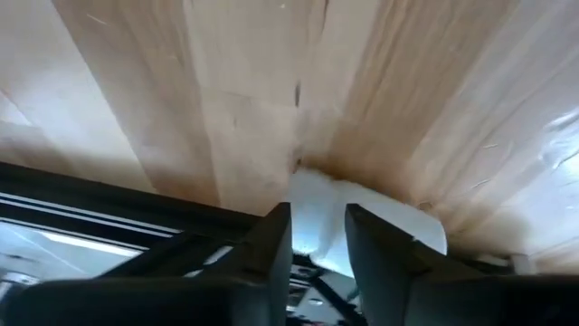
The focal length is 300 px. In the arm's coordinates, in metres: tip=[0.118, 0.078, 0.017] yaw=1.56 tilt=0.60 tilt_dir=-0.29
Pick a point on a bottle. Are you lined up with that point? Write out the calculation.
Bottle: pixel (312, 213)
Going straight down, the gripper lands at: (333, 142)
Offset right in the picture ≈ -0.005 m
Offset up in the picture ≈ -0.021 m
Picture right, in the arm's axes = (cos(yaw), sin(yaw)) = (cos(1.56), sin(1.56)) = (0.011, 1.000)
Picture up, in the arm's axes = (-sin(yaw), cos(yaw)) = (-1.000, 0.011)
Move = offset right × picture right + offset up × picture up = -0.005 × (0.011, 1.000) + (-0.021) × (-1.000, 0.011) = (0.021, -0.005) m
Target = tip + move = (0.118, 0.078) + (0.021, -0.005) = (0.139, 0.073) m
Distance to move = √(0.021² + (-0.005)²) = 0.022 m
Lined up (within 0.02 m)? 0.022 ≥ 0.02, so no
